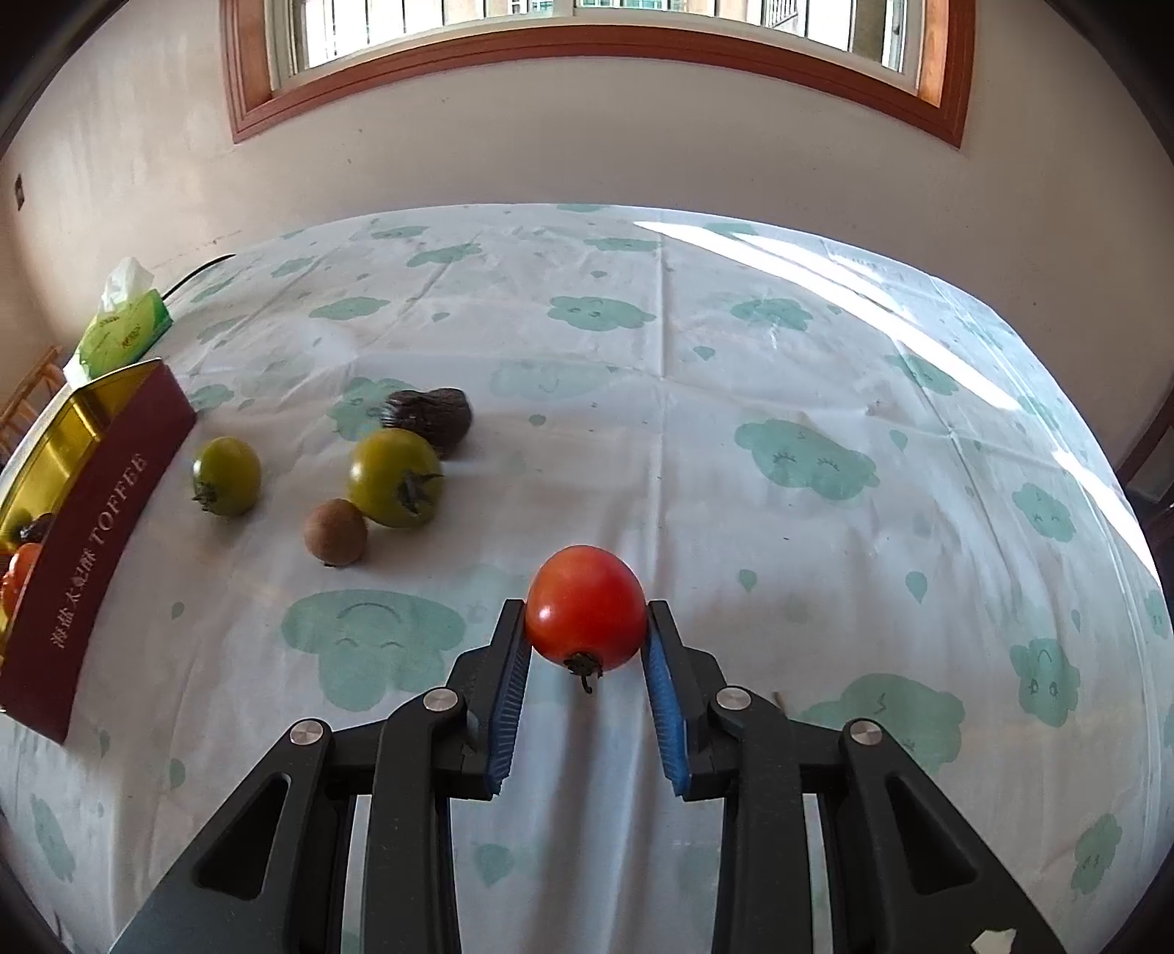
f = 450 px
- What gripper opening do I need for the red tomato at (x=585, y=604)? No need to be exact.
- About 0.03m.
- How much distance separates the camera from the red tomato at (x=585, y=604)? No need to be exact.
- About 0.10m.
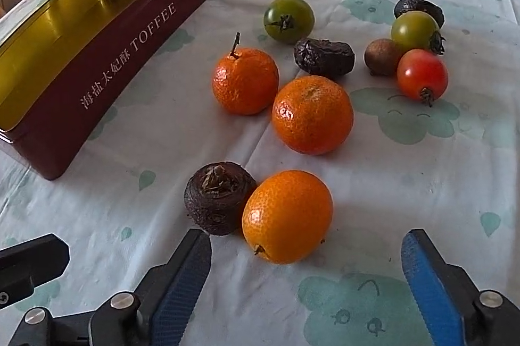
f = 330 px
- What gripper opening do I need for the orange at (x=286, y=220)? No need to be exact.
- About 0.03m.
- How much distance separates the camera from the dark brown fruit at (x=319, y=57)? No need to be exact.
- About 0.19m.
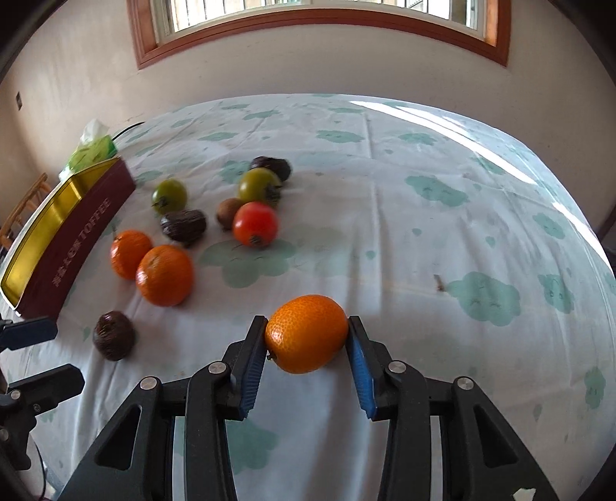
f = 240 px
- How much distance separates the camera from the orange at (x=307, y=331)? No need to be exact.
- About 0.10m.
